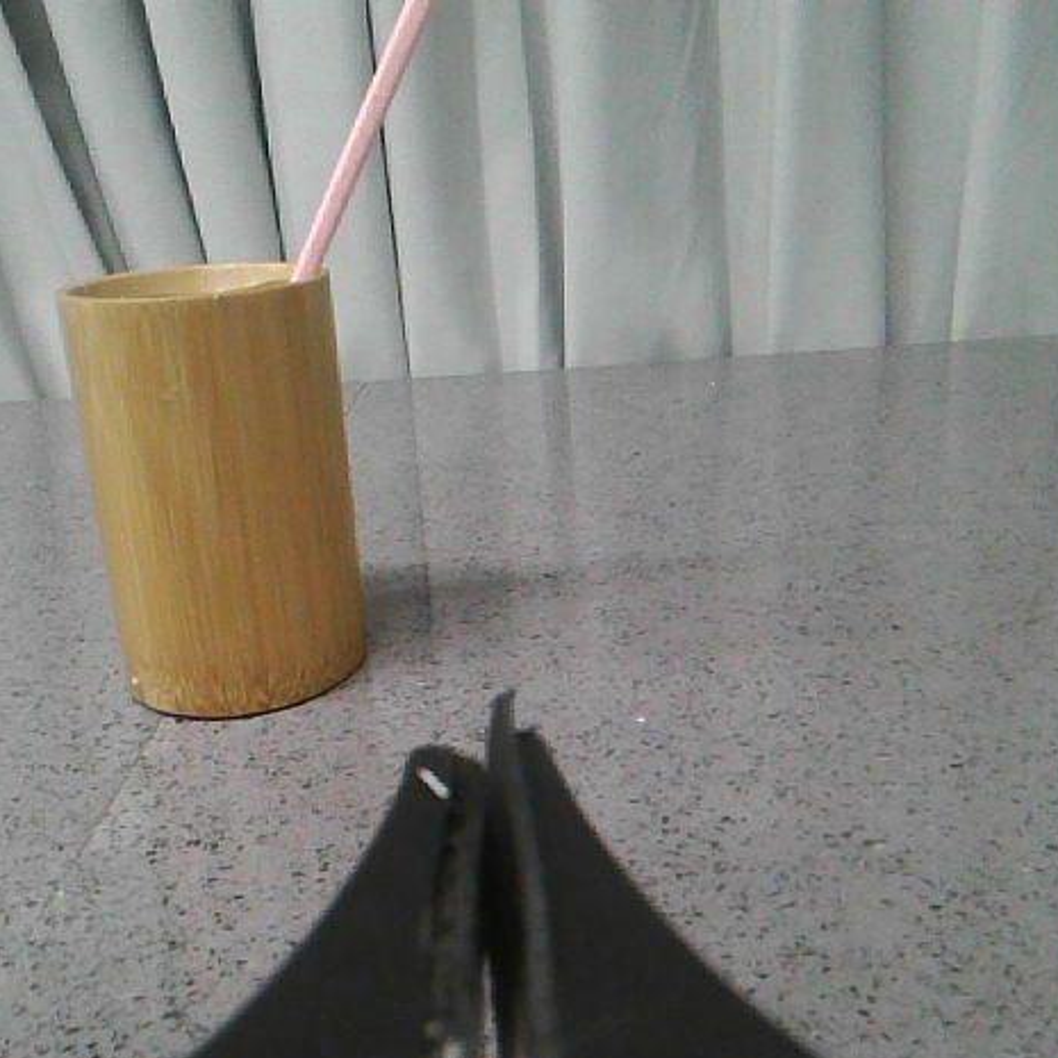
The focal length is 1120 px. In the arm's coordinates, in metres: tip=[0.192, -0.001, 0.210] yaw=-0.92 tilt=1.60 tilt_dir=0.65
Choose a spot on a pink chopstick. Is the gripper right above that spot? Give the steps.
Pink chopstick: at (351, 149)
Where the gripper would land: below the picture
Offset right in the picture ≈ -0.030 m
Offset up in the picture ≈ 0.251 m
Picture right, in the arm's axes = (cos(yaw), sin(yaw)) = (cos(-0.92), sin(-0.92)) = (0.606, -0.796)
Picture up, in the arm's axes = (-sin(yaw), cos(yaw)) = (0.796, 0.606)
Move = offset right × picture right + offset up × picture up = -0.030 × (0.606, -0.796) + 0.251 × (0.796, 0.606) = (0.182, 0.176) m
New position = tip + move = (0.192, -0.001) + (0.182, 0.176) = (0.374, 0.175) m
Distance to move = √(0.182² + 0.176²) = 0.253 m
Lined up (within 0.02 m)? 0.253 ≥ 0.02, so no
